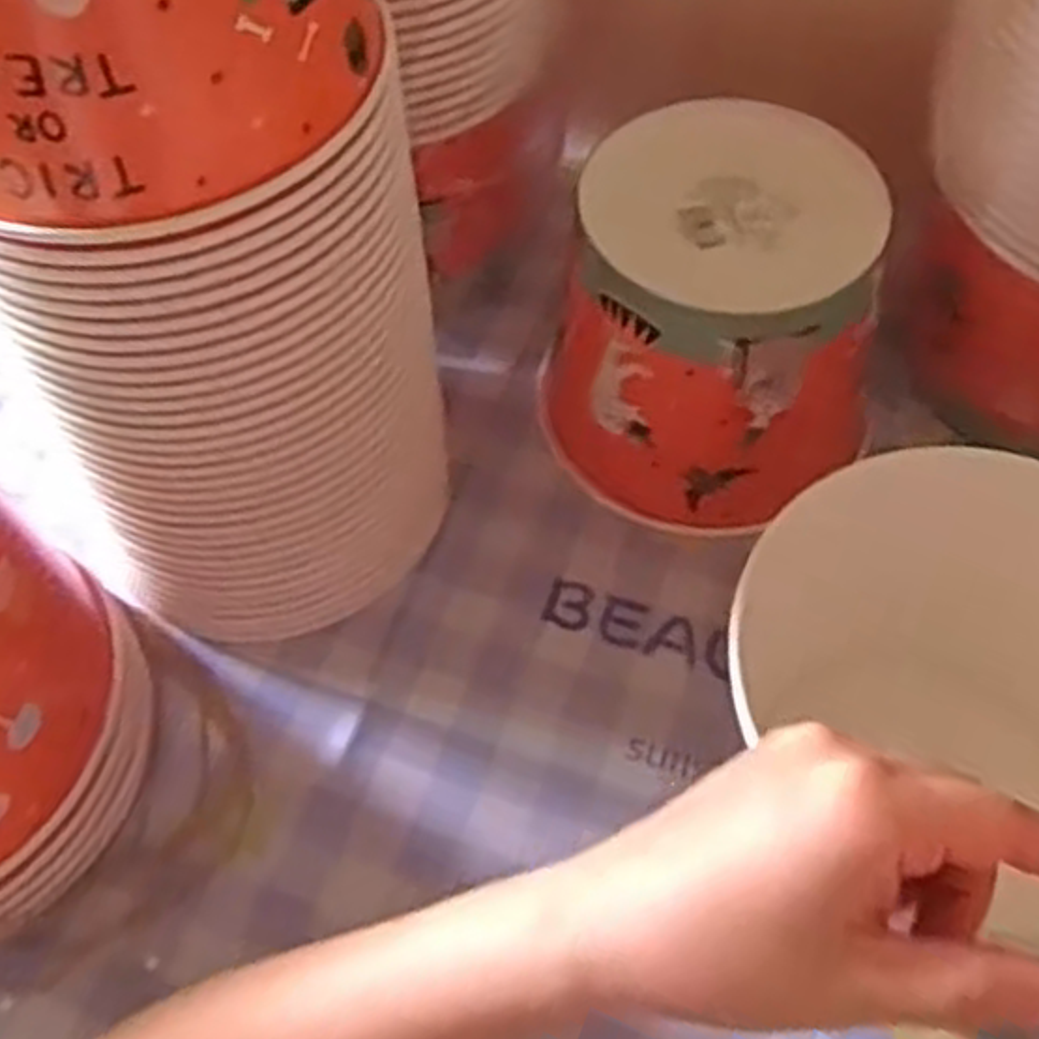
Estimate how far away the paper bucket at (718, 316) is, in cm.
56.4
